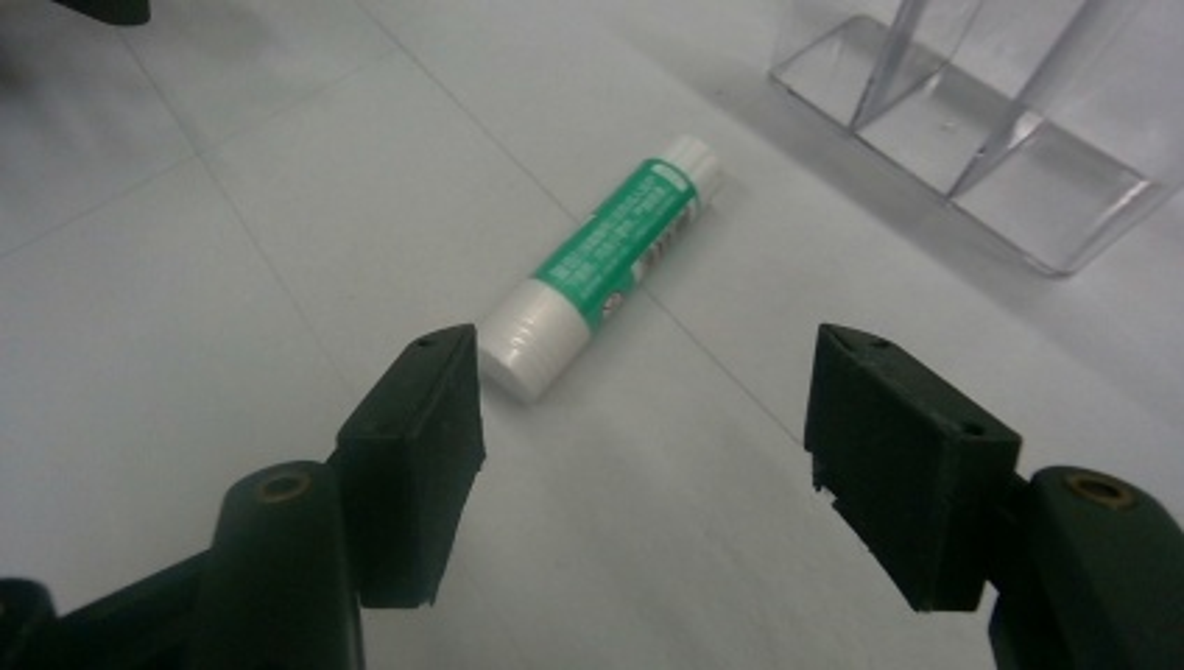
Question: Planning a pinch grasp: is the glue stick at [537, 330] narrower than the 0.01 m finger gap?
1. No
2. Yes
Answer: 1.

